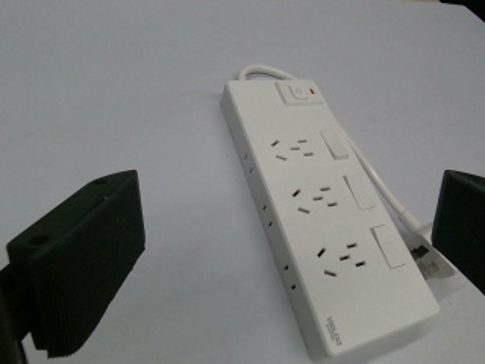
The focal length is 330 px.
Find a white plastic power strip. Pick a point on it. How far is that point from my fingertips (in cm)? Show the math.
Where the fingertips would meet: at (296, 188), depth: about 11.2 cm
White plastic power strip: at (325, 205), depth: about 22.6 cm
Forward = object depth - fingertip depth = 22.6 - 11.2 = 11.4 cm
Right of the fingertips: about 3.0 cm
Down from the fingertips: about 1.4 cm
Distance = sqrt(forward^2 + right^2 + down^2) = sqrt(11.4^2 + 3.0^2 + 1.4^2) = 11.9 cm
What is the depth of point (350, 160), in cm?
25.7
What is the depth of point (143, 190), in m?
0.223
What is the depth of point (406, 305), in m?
0.201
